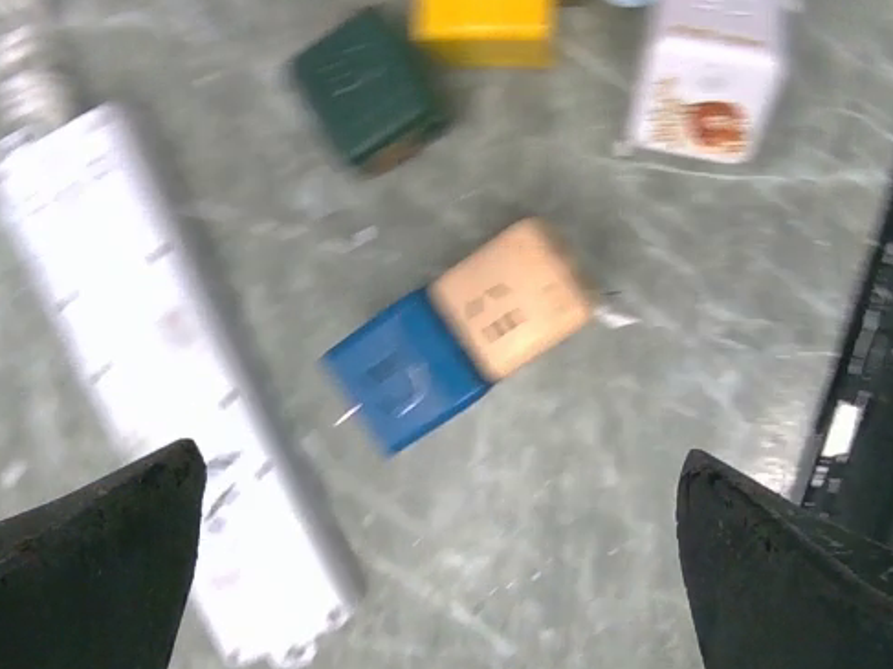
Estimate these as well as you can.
Considering only the image's vertical axis, the way the white power strip lies from the blue cube at [402, 367] is up.
To place the white power strip at the blue cube at [402, 367], the robot would have to move it horizontally to the right in the image.
direction to move the white power strip to reach the tan cube at [510, 297], left or right: right
